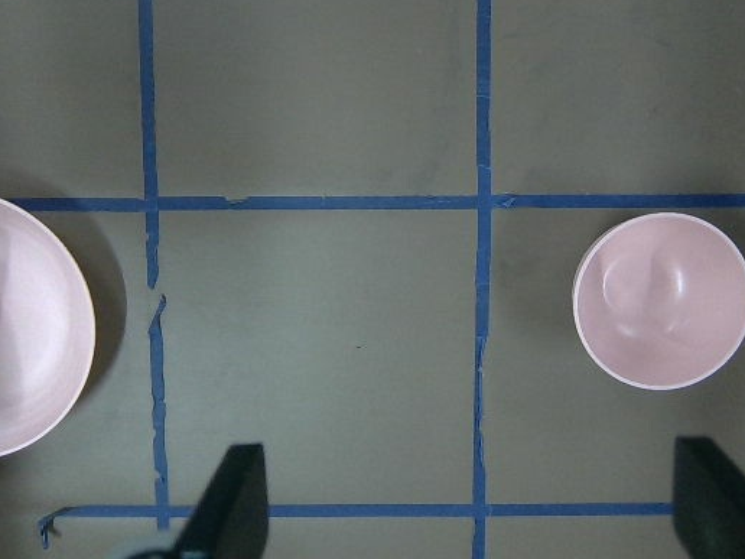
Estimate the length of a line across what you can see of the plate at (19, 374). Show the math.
Actual span: about 17.1 cm
Edge pixels: (23, 211), (23, 447)
Span in pixels = 447 - 211 = 236 px
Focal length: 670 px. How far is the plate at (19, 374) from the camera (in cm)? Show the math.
Depth = focal length * actual span / span in pixels = 670 * 17.1 / 236 = 48.5 cm
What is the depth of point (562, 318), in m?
0.506
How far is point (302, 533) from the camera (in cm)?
51.8
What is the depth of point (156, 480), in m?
0.513
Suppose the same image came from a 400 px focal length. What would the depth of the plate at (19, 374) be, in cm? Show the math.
Depth = focal length * actual span / span in pixels = 400 * 17.1 / 236 = 29.0 cm
